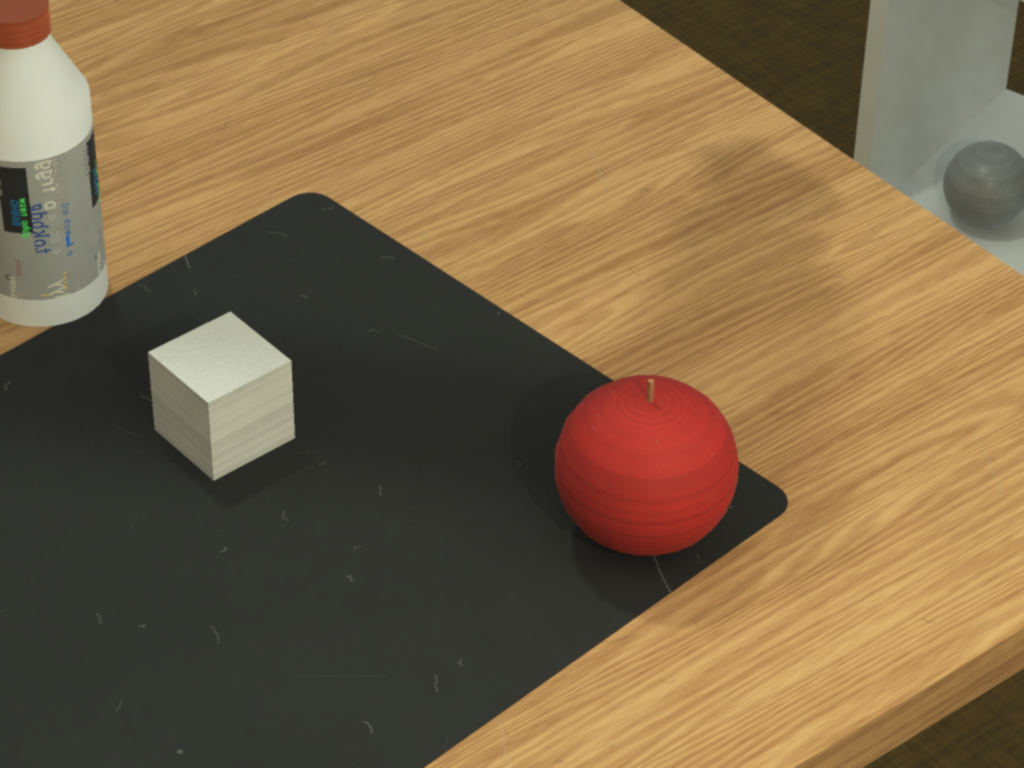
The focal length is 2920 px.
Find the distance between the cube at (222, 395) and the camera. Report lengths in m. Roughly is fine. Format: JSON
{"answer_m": 1.2}
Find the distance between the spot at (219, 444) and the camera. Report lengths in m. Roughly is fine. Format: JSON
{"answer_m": 1.2}
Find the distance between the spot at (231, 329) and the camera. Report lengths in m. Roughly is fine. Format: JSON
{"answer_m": 1.2}
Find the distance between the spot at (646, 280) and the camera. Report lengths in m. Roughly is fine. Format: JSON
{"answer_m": 1.3}
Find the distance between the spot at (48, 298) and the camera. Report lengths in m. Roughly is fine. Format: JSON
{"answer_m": 1.3}
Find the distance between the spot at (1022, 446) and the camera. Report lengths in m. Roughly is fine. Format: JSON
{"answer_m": 1.2}
